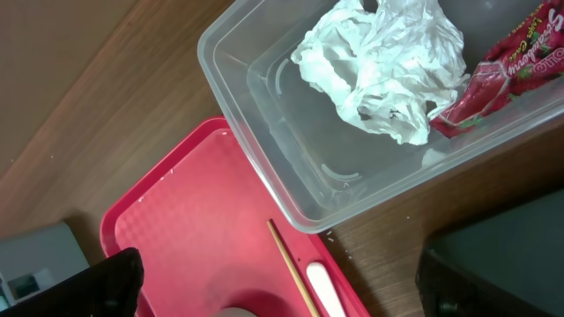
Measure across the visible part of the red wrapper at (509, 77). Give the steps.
Actual size: about 4.1 cm
Edges: (487, 53), (523, 92)
Size in pixels = sqrt((523 - 487)^2 + (92 - 53)^2) = 53 px
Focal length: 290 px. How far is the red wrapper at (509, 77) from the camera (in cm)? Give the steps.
Distance from the camera = focal length * actual size / size in pixels = 290 * 4.1 / 53 = 22.4 cm
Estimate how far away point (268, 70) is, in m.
0.319
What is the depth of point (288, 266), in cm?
32.5
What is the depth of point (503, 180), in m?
0.252
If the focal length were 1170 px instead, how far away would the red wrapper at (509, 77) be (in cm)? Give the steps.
Distance from the camera = focal length * actual size / size in pixels = 1170 * 4.1 / 53 = 90.5 cm
